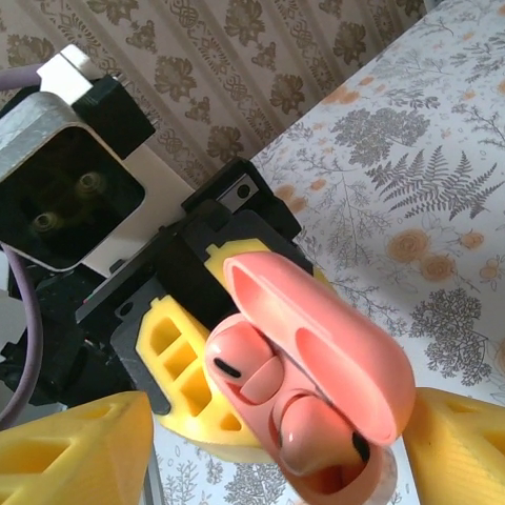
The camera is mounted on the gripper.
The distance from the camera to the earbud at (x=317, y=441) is 0.09 metres.
